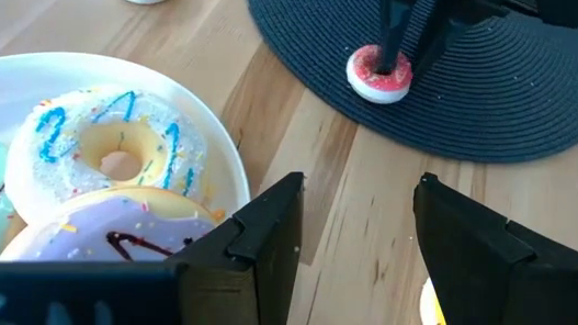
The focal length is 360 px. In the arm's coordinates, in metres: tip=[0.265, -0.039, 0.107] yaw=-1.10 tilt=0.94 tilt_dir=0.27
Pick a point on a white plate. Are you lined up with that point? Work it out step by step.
White plate: at (26, 78)
Spot straight below the gripper: (300, 269)
Offset right in the image ≈ -0.163 m
Offset up in the image ≈ 0.087 m
Image right, in the arm's axes = (cos(yaw), sin(yaw)) = (cos(-1.10), sin(-1.10)) = (0.454, -0.891)
Image up, in the arm's axes = (-sin(yaw), cos(yaw)) = (0.891, 0.454)
Move = offset right * image right + offset up * image up = -0.163 * (0.454, -0.891) + 0.087 * (0.891, 0.454) = (0.004, 0.185) m
New position = tip + move = (0.265, -0.039) + (0.004, 0.185) = (0.269, 0.146) m
Length of the move = sqrt(0.004^2 + 0.185^2) = 0.185 m
Lined up (within 0.02 m)? 0.185 >= 0.02, so no
